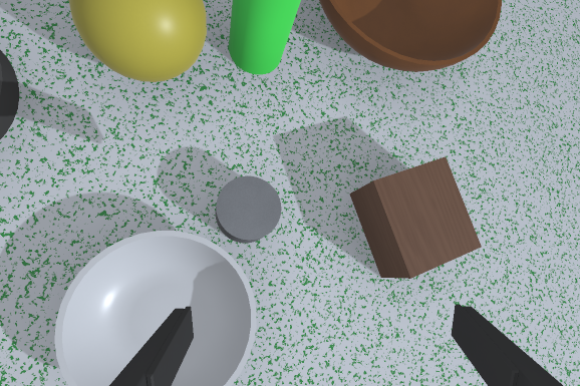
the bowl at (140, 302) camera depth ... 19.1 centimeters
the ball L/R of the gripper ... left
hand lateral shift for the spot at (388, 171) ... right: 5.7 centimeters
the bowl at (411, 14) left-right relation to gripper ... right
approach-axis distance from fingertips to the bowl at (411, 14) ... 18.7 centimeters
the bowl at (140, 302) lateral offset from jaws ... left: 9.6 centimeters
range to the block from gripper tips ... 10.3 centimeters
